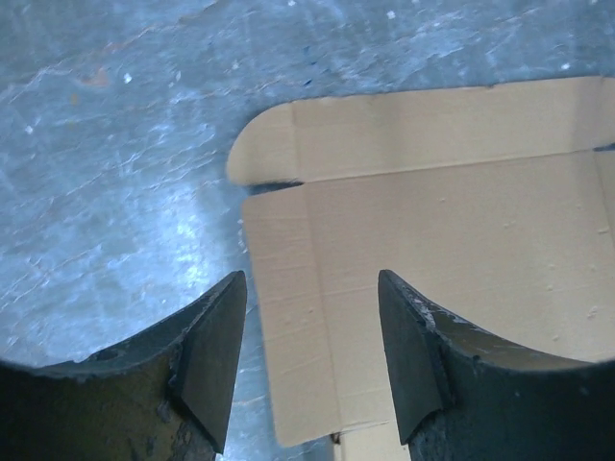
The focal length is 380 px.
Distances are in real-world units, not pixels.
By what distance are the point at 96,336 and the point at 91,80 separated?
184mm

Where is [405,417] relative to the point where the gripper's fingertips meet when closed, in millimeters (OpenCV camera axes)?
(29, 34, -43)

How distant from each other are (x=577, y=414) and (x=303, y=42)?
0.892 feet

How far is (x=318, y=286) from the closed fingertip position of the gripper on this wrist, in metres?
0.149

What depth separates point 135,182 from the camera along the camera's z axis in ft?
0.864

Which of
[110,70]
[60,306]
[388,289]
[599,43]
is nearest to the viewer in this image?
[388,289]

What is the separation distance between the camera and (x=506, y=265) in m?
0.320

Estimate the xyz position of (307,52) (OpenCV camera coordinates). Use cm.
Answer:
(-0.5, -12.6, 26.5)

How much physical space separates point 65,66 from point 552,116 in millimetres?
364

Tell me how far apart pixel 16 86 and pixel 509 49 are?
1.153 ft

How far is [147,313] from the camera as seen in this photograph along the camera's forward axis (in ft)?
0.926

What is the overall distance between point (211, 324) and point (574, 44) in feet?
1.158

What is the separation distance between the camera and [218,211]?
0.276 meters

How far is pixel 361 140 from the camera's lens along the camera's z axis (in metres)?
0.284

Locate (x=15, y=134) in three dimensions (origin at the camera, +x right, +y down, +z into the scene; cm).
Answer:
(-19.7, -6.3, 24.5)

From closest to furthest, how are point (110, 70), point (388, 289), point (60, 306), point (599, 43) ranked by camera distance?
point (388, 289) < point (110, 70) < point (60, 306) < point (599, 43)

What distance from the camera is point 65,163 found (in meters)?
0.254

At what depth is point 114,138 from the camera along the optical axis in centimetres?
25.6

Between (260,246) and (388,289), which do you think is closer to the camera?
(388,289)

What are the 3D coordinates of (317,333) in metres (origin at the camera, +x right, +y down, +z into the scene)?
(0.003, 0.077, 0.278)

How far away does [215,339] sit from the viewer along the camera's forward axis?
4.04 inches

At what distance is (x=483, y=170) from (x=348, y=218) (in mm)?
119

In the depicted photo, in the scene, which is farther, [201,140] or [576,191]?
[576,191]

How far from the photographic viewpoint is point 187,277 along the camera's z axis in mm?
282

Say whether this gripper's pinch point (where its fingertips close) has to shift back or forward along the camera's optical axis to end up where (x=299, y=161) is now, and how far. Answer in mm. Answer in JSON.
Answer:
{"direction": "forward", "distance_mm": 130}

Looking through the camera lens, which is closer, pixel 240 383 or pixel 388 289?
pixel 388 289

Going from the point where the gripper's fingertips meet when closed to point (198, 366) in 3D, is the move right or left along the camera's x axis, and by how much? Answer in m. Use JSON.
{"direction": "left", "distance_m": 0.025}
